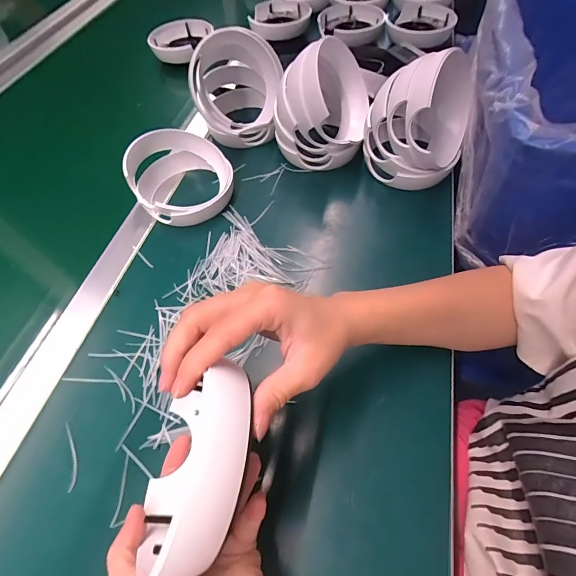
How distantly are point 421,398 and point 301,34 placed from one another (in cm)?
68.6

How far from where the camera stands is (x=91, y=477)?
0.942 ft

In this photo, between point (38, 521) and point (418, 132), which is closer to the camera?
point (38, 521)

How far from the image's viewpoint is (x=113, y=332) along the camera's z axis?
36.0 centimetres

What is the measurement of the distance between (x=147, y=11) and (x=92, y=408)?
4.664 feet

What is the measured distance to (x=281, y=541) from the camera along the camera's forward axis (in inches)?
10.26

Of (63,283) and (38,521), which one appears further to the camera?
(63,283)

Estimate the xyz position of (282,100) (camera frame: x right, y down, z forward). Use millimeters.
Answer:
(-6, -222, 416)

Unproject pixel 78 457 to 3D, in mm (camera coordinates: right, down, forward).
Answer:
(-170, 138, 296)

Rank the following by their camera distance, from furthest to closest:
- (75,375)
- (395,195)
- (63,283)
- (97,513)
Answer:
(63,283), (395,195), (75,375), (97,513)

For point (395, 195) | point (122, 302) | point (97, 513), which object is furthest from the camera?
point (395, 195)

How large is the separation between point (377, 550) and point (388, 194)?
1.193 feet

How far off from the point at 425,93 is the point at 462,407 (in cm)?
37.9

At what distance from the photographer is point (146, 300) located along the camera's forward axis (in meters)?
0.38

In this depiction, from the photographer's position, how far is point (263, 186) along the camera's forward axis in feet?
1.51

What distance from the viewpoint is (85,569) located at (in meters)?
0.26

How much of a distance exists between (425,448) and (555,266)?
0.18m

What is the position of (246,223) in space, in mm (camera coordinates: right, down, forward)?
(-49, -76, 415)

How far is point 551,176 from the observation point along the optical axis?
321 mm

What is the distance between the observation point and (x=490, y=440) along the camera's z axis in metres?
0.37

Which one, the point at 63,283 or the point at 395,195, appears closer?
the point at 395,195

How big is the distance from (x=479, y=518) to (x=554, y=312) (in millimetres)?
215

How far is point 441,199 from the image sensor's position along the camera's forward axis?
17.15 inches
